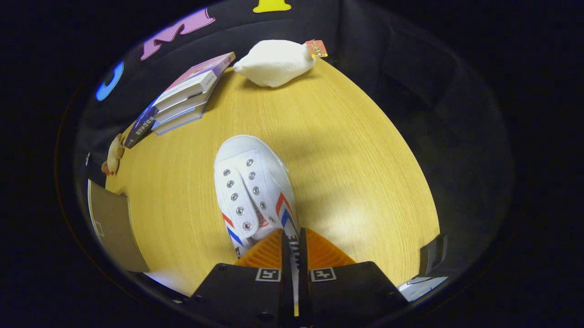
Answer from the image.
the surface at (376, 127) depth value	8.6 inches
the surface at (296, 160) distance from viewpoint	8.1 inches
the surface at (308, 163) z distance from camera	7.9 inches
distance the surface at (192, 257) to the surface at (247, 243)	5.4 inches
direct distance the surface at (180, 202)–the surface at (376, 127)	14.3 inches
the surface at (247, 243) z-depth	4.8 inches
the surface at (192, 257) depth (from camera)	5.9 inches
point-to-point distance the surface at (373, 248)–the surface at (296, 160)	6.7 inches
